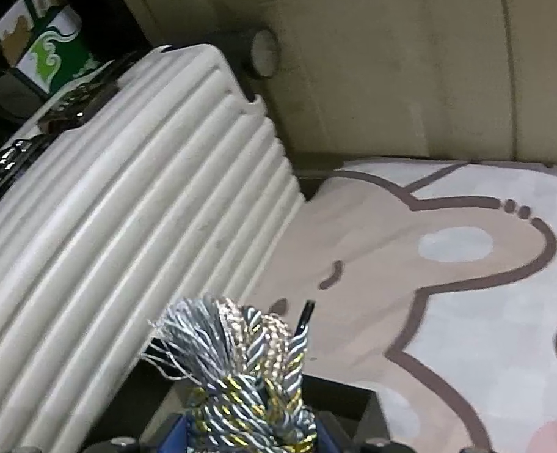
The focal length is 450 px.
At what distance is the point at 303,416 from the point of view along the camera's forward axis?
127mm

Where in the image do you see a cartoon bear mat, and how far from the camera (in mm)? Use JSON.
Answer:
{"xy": [519, 278], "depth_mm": 320}

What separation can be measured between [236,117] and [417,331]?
227 millimetres

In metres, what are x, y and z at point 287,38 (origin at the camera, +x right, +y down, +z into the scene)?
(0.011, -0.186, 0.425)

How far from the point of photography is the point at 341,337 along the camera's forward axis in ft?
1.109

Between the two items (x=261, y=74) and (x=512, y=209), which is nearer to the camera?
(x=512, y=209)

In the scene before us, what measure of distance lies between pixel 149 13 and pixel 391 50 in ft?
0.839

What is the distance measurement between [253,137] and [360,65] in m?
0.127

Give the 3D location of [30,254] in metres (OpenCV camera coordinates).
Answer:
(-0.142, 0.011, 0.235)

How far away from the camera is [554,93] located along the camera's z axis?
34.4cm

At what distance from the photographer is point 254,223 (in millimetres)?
419

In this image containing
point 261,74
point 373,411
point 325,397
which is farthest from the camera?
point 261,74

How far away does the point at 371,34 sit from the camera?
0.388m

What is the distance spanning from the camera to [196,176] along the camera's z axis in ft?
1.146

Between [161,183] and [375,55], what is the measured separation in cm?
23.4

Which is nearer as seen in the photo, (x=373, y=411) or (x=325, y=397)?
(x=373, y=411)

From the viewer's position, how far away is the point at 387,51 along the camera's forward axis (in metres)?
0.395

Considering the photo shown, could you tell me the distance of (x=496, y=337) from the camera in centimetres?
29.2
